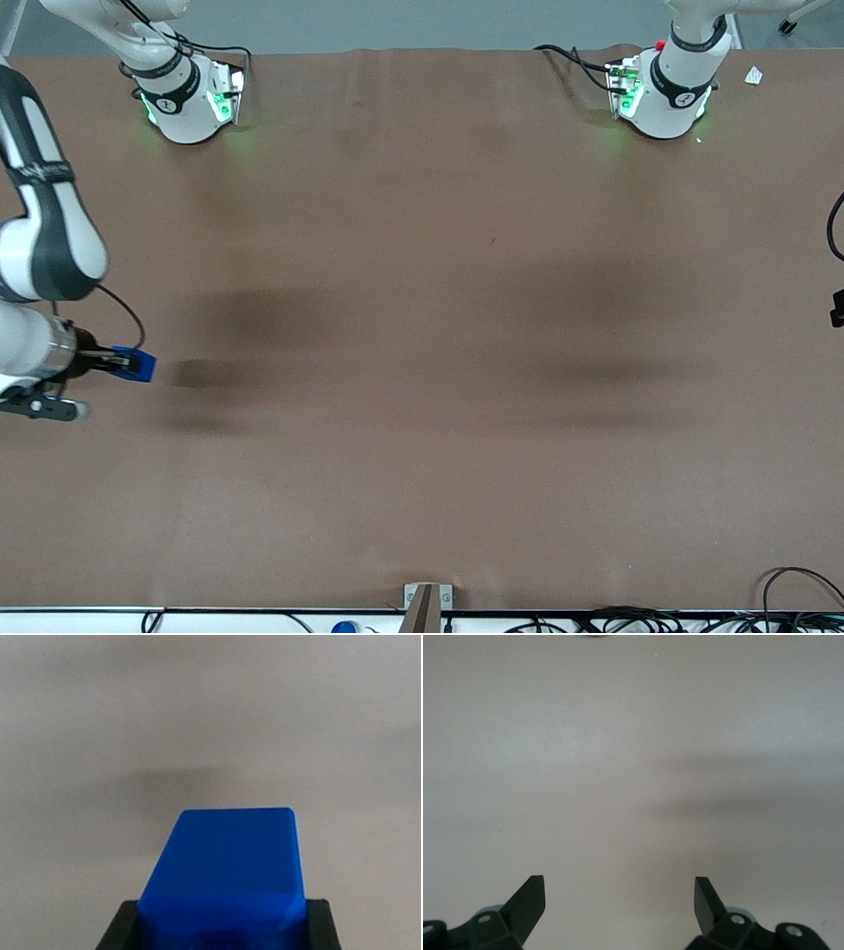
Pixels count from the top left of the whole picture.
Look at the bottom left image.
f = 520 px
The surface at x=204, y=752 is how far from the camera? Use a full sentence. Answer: The camera's distance to the surface at x=204, y=752 comes out to 31.0 cm.
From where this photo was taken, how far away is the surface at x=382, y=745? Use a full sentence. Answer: The surface at x=382, y=745 has a depth from the camera of 29.8 cm.
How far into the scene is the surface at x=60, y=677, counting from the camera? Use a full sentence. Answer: Along the camera's viewing axis, the surface at x=60, y=677 is 30.1 cm out.
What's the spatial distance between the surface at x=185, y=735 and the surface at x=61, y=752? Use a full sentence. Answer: distance from the surface at x=185, y=735 to the surface at x=61, y=752 is roughly 7.5 cm
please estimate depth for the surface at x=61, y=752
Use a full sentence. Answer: The picture puts the surface at x=61, y=752 at a depth of 31.8 cm.
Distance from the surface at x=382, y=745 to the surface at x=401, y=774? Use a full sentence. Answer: The distance from the surface at x=401, y=774 to the surface at x=382, y=745 is 2.2 cm.
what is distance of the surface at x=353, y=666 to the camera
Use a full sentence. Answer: The distance between the lens and the surface at x=353, y=666 is 28.2 cm.
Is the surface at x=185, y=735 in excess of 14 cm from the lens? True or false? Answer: True.
